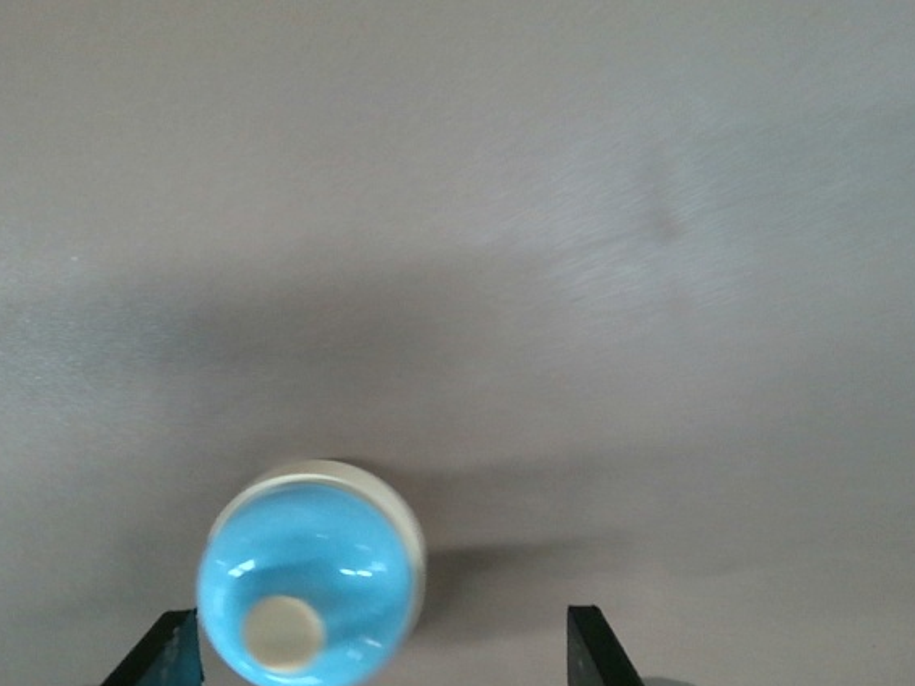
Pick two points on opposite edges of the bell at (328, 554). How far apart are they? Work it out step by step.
True span ≈ 6.3 cm
Opposite edges: (239, 673), (383, 482)
Span in pixels = √((383 - 239)² + (673 - 482)²) = 239 px
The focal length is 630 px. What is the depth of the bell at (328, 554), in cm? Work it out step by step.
Depth = focal length · true span / span in pixels = 630 · 6.3 / 239 = 16.6 cm
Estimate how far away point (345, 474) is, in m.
0.183
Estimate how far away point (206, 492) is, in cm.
19.1
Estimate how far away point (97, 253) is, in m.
0.181
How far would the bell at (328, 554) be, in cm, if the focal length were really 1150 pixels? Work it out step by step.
Depth = focal length · true span / span in pixels = 1150 · 6.3 / 239 = 30.3 cm
